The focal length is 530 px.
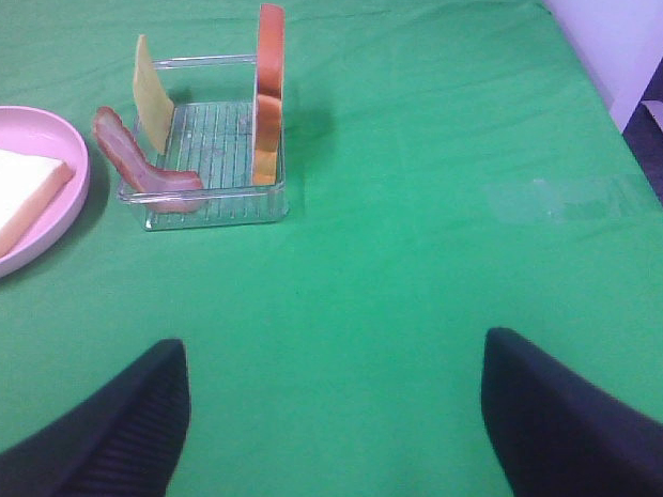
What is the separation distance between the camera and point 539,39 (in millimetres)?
620

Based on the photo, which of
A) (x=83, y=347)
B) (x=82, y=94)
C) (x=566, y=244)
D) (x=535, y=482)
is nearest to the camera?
(x=535, y=482)

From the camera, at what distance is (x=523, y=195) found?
473 millimetres

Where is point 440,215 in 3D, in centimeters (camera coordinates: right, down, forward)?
(9.4, -2.9, 46.1)

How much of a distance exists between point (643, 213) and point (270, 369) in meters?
0.338

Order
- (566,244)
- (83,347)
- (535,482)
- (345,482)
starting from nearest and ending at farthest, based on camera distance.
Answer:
(535,482)
(345,482)
(83,347)
(566,244)

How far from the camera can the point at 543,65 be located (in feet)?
1.935

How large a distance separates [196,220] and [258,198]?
5.8 cm

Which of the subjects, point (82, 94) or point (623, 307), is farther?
point (82, 94)

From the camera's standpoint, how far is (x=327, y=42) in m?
0.621

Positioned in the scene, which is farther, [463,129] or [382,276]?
[463,129]

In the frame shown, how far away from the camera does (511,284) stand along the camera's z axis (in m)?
0.417

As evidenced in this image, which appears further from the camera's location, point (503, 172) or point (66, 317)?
point (503, 172)

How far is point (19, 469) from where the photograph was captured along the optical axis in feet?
0.232

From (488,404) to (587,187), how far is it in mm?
418

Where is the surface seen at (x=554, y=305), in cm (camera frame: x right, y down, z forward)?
(16.7, 4.2, 40.6)

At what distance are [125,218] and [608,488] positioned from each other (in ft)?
1.471

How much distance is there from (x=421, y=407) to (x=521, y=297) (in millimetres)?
120

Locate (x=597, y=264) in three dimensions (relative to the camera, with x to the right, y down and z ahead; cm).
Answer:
(21.0, 1.2, 42.8)

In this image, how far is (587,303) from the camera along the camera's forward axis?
407 millimetres

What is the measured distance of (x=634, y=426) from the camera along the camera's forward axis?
7.9 cm

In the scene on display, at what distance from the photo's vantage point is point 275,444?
34.7cm
